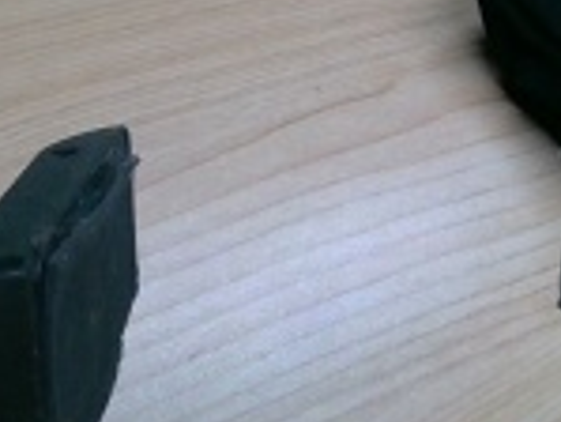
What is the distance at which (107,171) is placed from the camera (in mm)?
88

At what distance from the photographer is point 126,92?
0.692 feet

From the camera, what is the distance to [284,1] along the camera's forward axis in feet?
0.816

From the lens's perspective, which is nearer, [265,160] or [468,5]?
[265,160]

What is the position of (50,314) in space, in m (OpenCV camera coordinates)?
(-0.020, 0.009, 0.071)

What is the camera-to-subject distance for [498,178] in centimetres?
22.4

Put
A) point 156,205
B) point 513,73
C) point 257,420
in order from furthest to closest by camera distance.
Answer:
point 513,73 → point 156,205 → point 257,420

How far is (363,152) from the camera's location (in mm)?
218

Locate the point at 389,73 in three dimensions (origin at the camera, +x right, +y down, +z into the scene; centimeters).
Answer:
(3.2, -4.1, 24.0)

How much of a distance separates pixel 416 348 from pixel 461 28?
121mm

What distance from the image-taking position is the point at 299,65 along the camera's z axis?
233 millimetres

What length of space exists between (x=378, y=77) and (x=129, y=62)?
0.072m

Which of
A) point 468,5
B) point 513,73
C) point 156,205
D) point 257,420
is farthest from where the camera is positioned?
point 468,5

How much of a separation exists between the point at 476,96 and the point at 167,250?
0.111 meters

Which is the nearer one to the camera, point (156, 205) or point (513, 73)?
point (156, 205)

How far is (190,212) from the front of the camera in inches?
7.58

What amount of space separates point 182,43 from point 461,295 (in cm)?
10.2

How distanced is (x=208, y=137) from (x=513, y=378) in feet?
0.304

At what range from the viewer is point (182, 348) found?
172mm

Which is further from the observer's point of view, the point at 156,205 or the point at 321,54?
the point at 321,54

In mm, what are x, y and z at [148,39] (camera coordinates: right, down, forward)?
(-37, -48, 225)

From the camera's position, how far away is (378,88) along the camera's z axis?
23.5 centimetres
